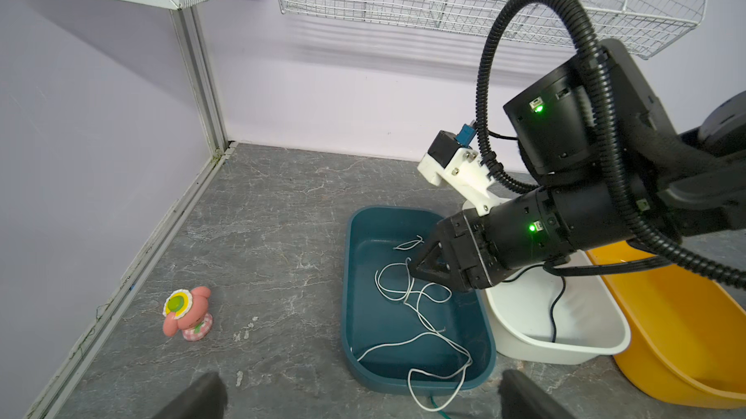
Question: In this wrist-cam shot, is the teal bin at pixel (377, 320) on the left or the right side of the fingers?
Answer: right

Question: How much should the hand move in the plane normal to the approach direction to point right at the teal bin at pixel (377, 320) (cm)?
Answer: right 3.1 centimetres, down 17.6 centimetres

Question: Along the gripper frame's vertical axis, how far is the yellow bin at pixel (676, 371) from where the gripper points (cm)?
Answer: down 16.5 centimetres

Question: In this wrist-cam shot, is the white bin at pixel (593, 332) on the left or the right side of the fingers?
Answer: right

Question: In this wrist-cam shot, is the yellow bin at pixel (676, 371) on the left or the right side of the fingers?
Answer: right

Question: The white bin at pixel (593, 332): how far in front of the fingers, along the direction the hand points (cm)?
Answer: ~20.1 centimetres

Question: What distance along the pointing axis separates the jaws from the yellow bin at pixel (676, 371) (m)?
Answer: ~0.132 metres

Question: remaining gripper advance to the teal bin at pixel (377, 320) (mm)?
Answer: ~219 millimetres

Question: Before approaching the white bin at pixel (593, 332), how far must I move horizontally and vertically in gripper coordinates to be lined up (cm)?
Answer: right 31.0 centimetres, down 18.2 centimetres

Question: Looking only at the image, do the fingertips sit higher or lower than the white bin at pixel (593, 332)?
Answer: lower

